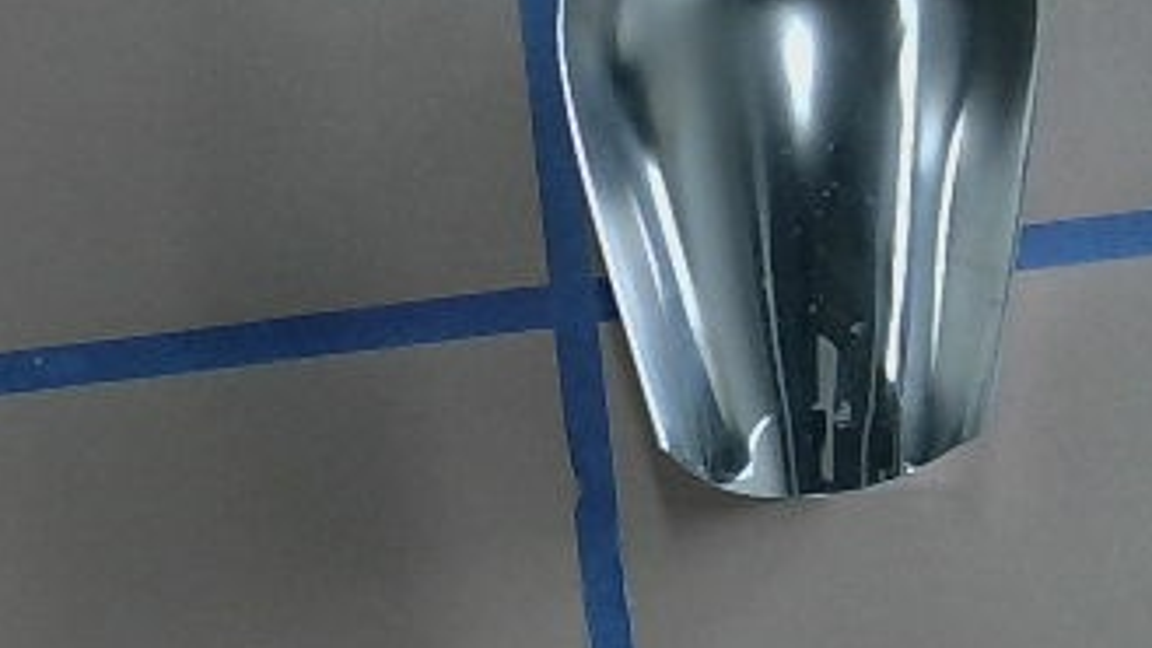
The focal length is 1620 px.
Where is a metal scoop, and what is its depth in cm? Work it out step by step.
Position in the image: (814, 117)
Endpoints: (558, 47), (1034, 47)
Span in pixels = 1034 − 558 = 476 px
Physical span ≈ 9.5 cm
Depth = focal length × physical span ÷ span in pixels = 1620 × 9.5 ÷ 476 = 32.3 cm
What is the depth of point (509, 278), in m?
0.373
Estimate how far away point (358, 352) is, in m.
0.376
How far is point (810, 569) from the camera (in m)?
0.363
